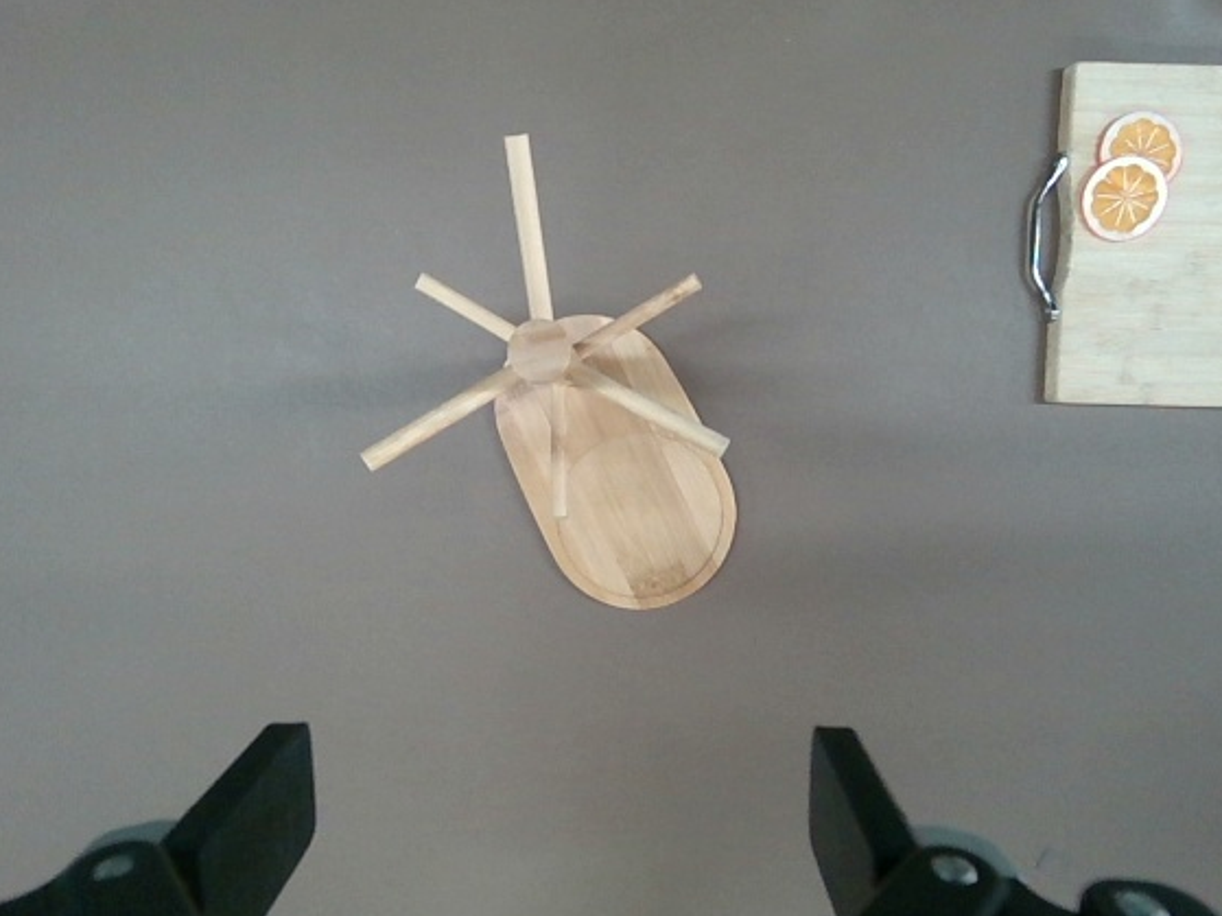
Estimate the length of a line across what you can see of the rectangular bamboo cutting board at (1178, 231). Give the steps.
Physical size ≈ 23.8 cm
Opposite edges: (1175, 405), (1181, 67)
Size in the image = sqrt((1181 - 1175)^2 + (405 - 67)^2) = 338 px
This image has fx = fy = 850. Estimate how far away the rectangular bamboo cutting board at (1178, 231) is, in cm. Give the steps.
Depth = focal length * physical size / size in the image = 850 * 23.8 / 338 = 59.9 cm
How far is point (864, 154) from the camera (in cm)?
60.5
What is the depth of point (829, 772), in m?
0.136
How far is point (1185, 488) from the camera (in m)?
0.629
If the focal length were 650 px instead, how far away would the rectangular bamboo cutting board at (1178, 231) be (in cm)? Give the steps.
Depth = focal length * physical size / size in the image = 650 * 23.8 / 338 = 45.8 cm
